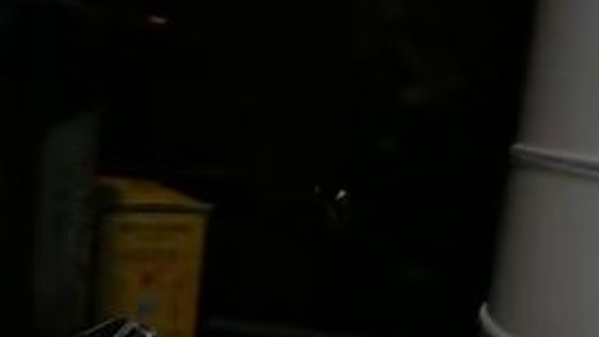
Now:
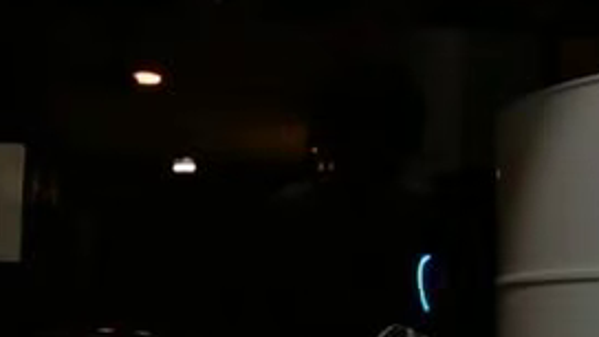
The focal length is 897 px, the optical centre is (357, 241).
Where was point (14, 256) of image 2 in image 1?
out of view
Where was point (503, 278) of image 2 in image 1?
out of view
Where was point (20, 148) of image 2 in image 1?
out of view
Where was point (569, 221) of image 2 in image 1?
out of view
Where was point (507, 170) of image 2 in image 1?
out of view
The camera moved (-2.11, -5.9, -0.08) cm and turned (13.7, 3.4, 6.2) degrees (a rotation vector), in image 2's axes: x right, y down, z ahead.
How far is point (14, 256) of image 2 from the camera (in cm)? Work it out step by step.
Same point in image 1: out of view, so can't triangulate
Estimated depth ≈ 59.4 cm
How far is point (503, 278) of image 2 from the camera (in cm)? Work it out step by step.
Same point in image 1: out of view, so can't triangulate
Estimated depth ≈ 49.3 cm
